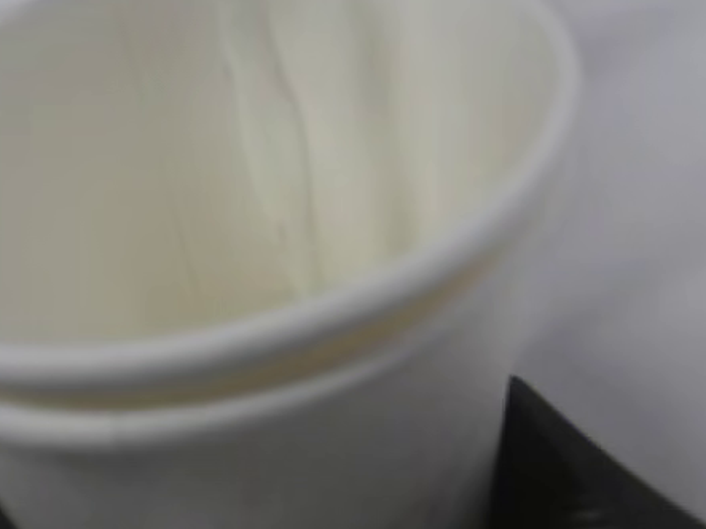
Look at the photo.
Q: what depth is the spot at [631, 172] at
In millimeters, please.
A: around 231 millimeters
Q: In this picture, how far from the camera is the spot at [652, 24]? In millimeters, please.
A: around 283 millimeters
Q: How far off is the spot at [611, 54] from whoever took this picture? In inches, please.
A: around 10.8 inches
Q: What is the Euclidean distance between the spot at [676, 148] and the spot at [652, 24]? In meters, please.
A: around 0.071 meters
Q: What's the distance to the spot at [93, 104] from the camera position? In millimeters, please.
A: around 104 millimeters
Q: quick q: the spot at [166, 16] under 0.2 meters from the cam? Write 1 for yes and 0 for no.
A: 1
